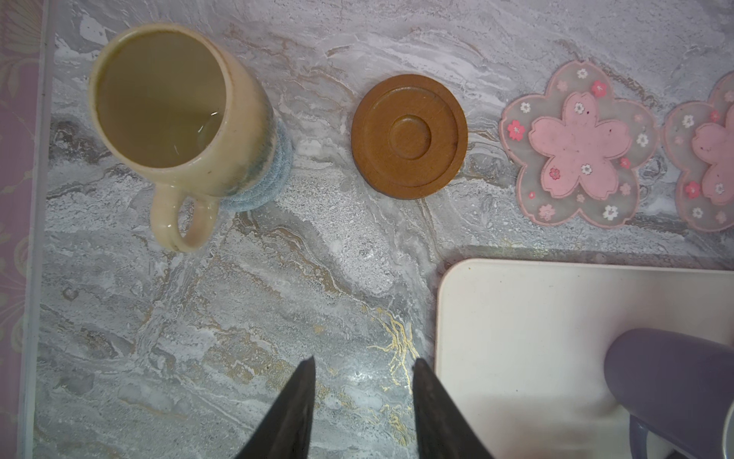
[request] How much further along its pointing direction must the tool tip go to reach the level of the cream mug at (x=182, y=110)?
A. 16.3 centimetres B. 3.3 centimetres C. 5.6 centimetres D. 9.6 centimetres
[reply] A
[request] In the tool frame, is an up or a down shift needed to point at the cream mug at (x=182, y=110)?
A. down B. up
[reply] B
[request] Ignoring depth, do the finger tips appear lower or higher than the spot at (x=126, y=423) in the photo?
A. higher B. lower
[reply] A
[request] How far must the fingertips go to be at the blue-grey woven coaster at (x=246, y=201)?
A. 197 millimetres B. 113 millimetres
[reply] A
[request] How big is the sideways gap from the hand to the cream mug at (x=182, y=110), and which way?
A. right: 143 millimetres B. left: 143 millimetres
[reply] B
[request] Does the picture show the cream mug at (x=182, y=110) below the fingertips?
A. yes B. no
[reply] B
